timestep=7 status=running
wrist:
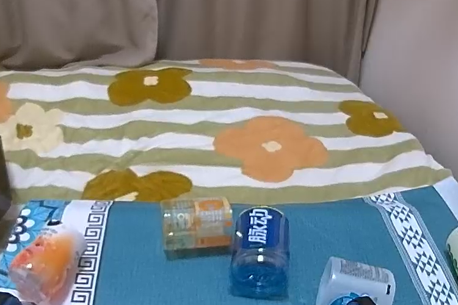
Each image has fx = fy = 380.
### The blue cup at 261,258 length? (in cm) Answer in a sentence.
The longest measurement of the blue cup at 261,258 is around 10.3 cm.

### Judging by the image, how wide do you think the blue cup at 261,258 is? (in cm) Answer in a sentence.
For the blue cup at 261,258, the width is 6.0 cm.

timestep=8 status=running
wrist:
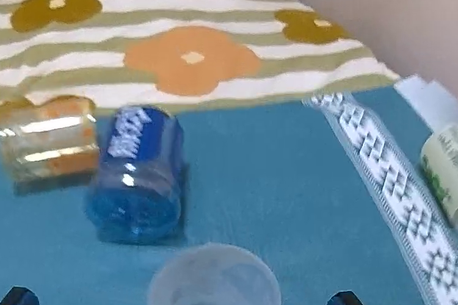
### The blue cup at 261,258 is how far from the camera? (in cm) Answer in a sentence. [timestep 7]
In camera coordinates, the blue cup at 261,258 has a depth of 37.1 cm.

